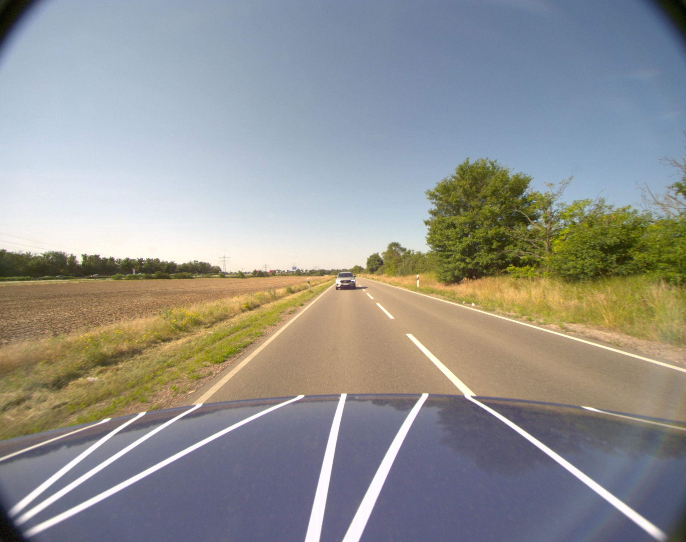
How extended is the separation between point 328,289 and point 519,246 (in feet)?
53.1

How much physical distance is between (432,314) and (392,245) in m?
37.8

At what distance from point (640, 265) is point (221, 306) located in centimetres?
1552

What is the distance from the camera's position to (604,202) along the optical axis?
30.1 feet

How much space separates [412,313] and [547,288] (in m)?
6.06

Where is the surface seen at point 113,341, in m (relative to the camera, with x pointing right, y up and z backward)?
(-5.18, -1.53, -5.41)

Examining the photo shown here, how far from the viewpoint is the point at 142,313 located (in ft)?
40.1

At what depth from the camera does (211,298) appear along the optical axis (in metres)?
19.9

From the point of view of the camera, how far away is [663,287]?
7110 millimetres

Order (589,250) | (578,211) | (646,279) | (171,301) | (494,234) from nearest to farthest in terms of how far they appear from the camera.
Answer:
(646,279) → (589,250) → (578,211) → (494,234) → (171,301)

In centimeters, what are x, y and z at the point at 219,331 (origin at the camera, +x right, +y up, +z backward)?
(-390, -180, -754)

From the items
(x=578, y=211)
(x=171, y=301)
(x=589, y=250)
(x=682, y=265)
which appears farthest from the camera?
(x=171, y=301)

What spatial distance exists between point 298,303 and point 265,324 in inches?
224

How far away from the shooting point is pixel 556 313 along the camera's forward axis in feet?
24.4

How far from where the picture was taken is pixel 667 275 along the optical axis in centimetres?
791

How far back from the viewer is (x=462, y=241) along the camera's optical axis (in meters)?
16.2

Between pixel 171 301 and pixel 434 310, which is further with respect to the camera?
pixel 171 301

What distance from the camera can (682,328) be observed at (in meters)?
4.83

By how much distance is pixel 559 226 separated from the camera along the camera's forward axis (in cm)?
1182

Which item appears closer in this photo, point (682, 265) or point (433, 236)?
point (682, 265)

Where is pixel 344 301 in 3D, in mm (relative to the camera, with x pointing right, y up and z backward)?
(12, -1590, -13608)

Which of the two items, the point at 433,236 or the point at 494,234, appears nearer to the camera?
the point at 494,234

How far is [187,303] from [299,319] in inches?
458
